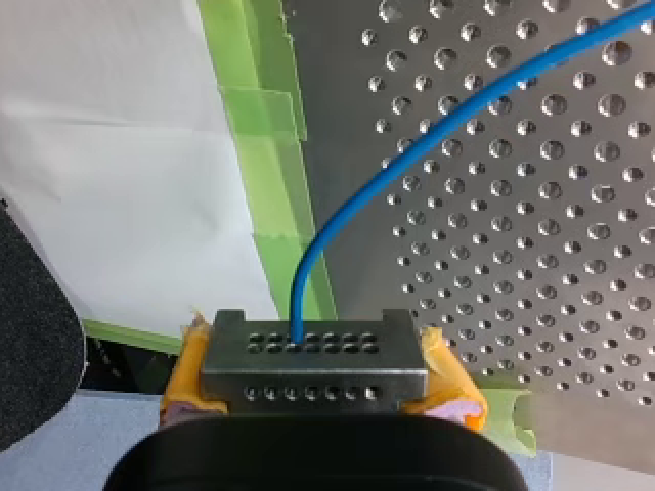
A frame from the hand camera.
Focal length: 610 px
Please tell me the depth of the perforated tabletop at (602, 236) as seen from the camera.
About 27.6 centimeters.
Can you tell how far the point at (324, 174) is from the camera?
About 31.0 centimeters from the camera.
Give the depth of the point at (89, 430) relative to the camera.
Roughly 50.6 centimeters.
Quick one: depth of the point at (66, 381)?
Its depth is about 48.4 centimeters.
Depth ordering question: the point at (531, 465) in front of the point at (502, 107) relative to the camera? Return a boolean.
False
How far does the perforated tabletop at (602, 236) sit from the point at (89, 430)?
About 42.4 centimeters apart.
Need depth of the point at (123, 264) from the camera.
About 44.2 centimeters from the camera.
